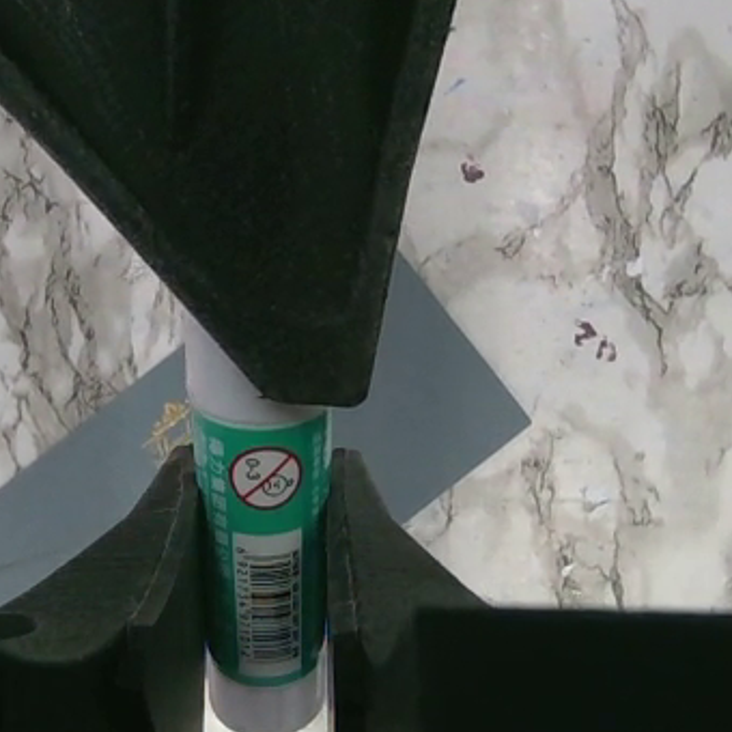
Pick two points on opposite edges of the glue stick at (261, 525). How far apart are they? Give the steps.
True span ≈ 1.4 cm
Edge pixels: (210, 529), (322, 521)
Span in pixels = √((322 − 210)² + (529 − 521)²) = 112 px
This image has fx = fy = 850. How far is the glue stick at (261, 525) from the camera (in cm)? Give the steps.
Distance from the camera = focal length × true span / span in pixels = 850 × 1.4 / 112 = 10.6 cm
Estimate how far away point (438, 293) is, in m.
0.34
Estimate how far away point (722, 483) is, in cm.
34.2
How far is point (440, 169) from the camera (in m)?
0.34
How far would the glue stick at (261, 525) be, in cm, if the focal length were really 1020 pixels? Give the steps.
Distance from the camera = focal length × true span / span in pixels = 1020 × 1.4 / 112 = 12.8 cm
